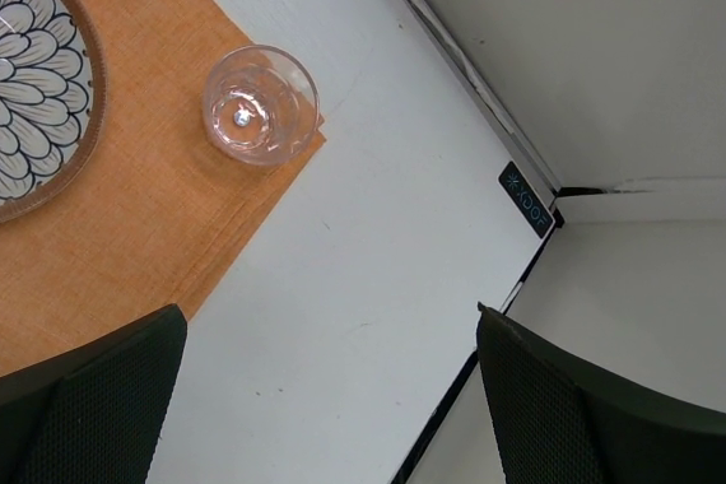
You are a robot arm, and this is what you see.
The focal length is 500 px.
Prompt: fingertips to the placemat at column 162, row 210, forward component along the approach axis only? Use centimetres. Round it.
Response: ~21 cm.

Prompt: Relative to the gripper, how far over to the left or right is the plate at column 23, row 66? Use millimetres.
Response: Left 229 mm.

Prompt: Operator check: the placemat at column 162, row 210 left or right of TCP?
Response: Left.

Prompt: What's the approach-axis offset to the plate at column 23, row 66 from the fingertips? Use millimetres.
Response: ~248 mm.

